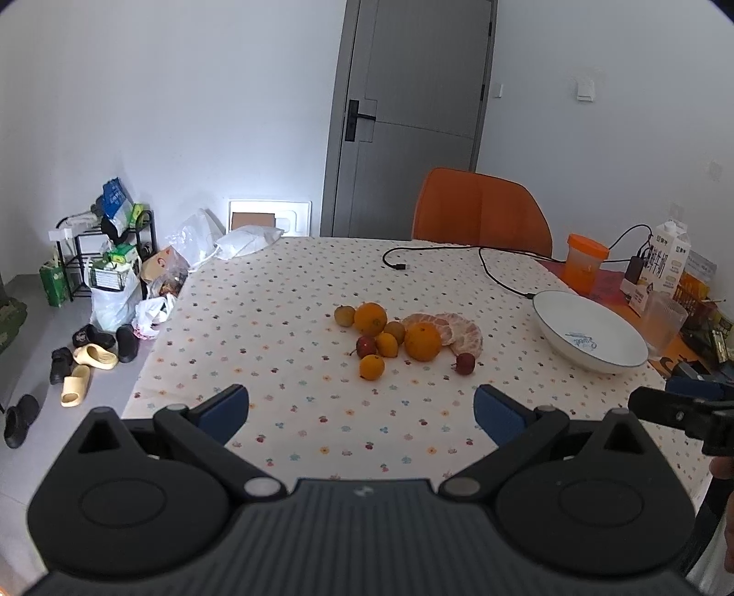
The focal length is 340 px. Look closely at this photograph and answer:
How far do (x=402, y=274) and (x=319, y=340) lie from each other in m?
0.243

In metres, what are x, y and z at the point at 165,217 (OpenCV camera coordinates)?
(-1.151, -0.520, 1.701)

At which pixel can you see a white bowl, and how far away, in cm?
(620,349), 41.9 cm

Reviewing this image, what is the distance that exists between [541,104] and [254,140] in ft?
4.824

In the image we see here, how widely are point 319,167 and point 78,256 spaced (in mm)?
1590

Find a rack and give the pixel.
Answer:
(69, 267)

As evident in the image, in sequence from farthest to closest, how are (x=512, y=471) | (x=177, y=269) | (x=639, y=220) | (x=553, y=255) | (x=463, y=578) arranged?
(x=177, y=269) > (x=553, y=255) > (x=639, y=220) > (x=512, y=471) > (x=463, y=578)

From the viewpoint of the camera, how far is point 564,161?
1169mm

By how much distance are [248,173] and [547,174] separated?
4.967 ft

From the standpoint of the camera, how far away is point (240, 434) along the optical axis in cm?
25.7

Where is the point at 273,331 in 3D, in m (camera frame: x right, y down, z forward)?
(-0.107, 0.030, 0.393)

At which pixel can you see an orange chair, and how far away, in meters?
(482, 211), 0.990 meters

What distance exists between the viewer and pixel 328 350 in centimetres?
37.5

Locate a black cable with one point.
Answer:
(486, 271)

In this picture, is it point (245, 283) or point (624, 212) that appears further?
point (624, 212)

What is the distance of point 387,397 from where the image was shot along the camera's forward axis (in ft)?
1.052

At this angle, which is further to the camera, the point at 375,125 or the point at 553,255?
the point at 375,125

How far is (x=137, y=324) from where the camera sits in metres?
1.412

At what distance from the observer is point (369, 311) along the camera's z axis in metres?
0.394

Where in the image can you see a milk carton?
(668, 257)

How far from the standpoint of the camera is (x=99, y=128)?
132.4 cm

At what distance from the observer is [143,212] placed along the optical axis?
1.545m
